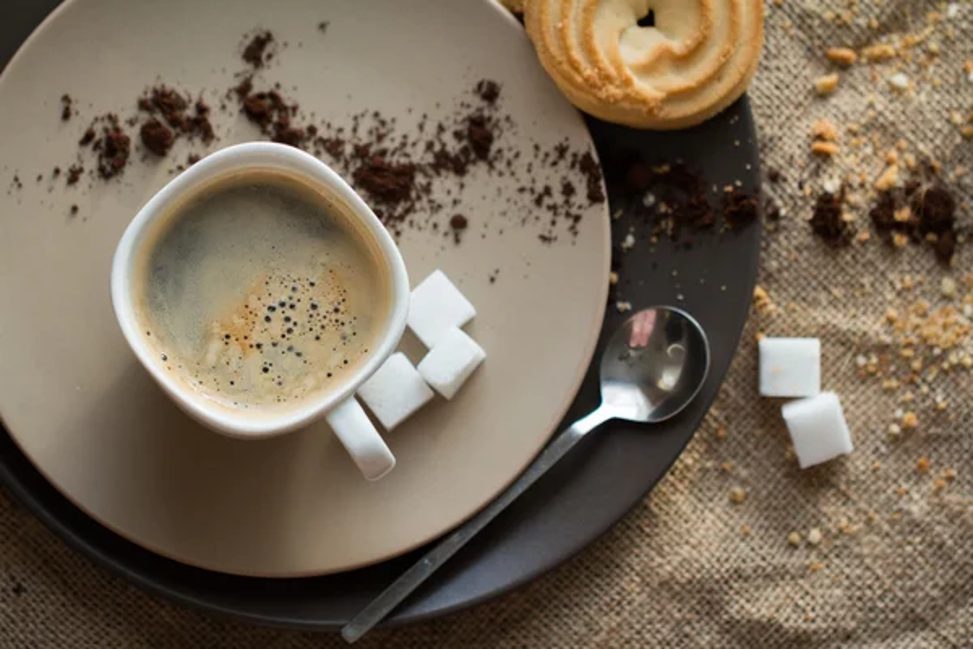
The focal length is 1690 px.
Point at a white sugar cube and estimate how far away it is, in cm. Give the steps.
Location: (438, 309)
Edges: (422, 341), (450, 281)
Size in pixels = sqrt((450 - 422)^2 + (341 - 281)^2) = 66 px
True size: about 1.7 cm
Depth = focal length * true size / size in pixels = 1690 * 1.7 / 66 = 43.5 cm
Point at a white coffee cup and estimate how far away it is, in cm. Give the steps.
Location: (320, 403)
Edges: (187, 169), (375, 477)
Size in pixels = sqrt((375 - 187)^2 + (477 - 169)^2) = 361 px
True size: about 8.7 cm
Depth = focal length * true size / size in pixels = 1690 * 8.7 / 361 = 40.7 cm
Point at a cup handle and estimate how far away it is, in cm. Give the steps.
Location: (360, 438)
Edges: (338, 404), (385, 474)
Size in pixels = sqrt((385 - 338)^2 + (474 - 404)^2) = 84 px
True size: about 2.0 cm
Depth = focal length * true size / size in pixels = 1690 * 2.0 / 84 = 40.2 cm
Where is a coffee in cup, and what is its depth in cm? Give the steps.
Location: (260, 292)
Edges: (133, 270), (386, 315)
Size in pixels = sqrt((386 - 133)^2 + (315 - 270)^2) = 257 px
True size: about 6.5 cm
Depth = focal length * true size / size in pixels = 1690 * 6.5 / 257 = 42.7 cm
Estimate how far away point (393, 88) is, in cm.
45.2
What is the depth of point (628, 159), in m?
0.461
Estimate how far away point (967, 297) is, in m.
0.506
